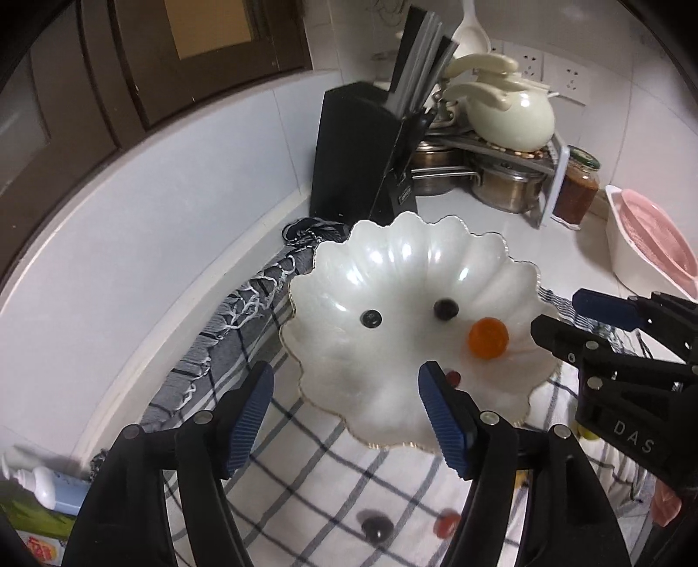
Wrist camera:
Which of point (248, 277) and point (424, 315) is at the front, depth-wise?
Answer: point (424, 315)
What's the camera's distance to point (506, 212)? Use cm. A rough figure will do. Digits only.
Answer: 43
whether point (277, 330) is farther from the viewer than point (447, 442)
Answer: yes
Estimate depth: point (472, 405). Use cm. A rough figure will do. Digits only.
Answer: 8
Would you say point (497, 292) sits under 70 cm away from the camera?
Answer: yes
Using depth, how far is point (248, 277) from point (447, 442)? Use cm. A rough figure will do. Digits only.
Answer: 36
